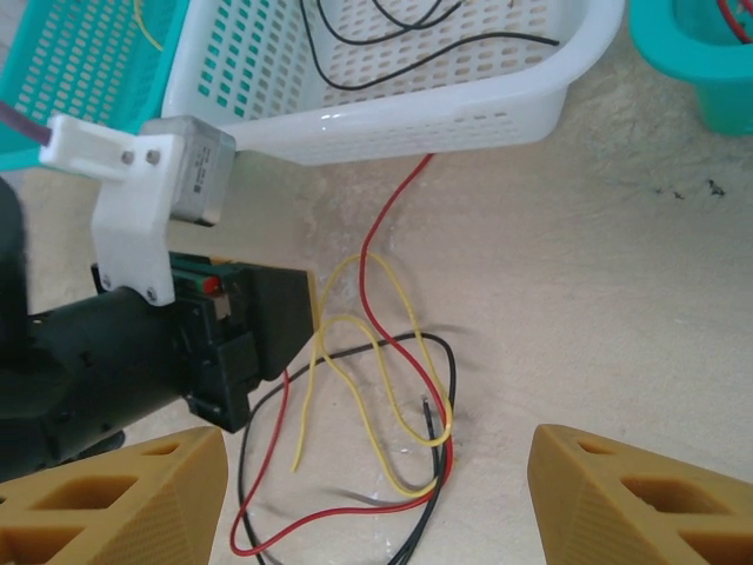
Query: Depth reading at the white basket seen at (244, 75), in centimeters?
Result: 33.5
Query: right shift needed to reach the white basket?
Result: No
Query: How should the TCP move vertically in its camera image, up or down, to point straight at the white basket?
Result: up
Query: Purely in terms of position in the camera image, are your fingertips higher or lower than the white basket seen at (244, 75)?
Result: Lower
